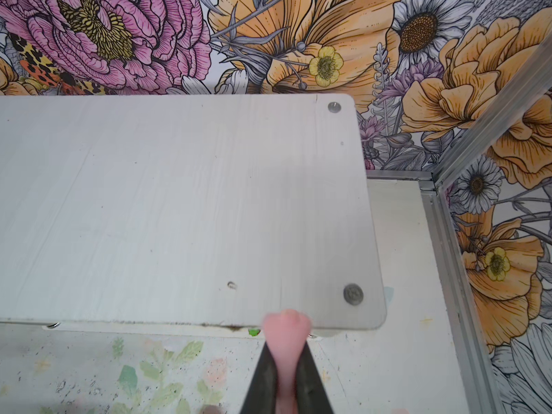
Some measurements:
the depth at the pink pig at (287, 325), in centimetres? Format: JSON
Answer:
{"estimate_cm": 8.7}
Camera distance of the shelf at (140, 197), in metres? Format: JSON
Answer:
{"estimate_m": 0.187}
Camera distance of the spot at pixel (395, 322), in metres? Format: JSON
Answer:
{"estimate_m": 0.440}
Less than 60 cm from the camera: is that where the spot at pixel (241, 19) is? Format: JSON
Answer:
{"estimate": true}
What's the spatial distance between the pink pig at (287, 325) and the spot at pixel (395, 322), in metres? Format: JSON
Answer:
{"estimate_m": 0.457}
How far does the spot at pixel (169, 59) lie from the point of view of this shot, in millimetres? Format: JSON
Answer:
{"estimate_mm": 435}
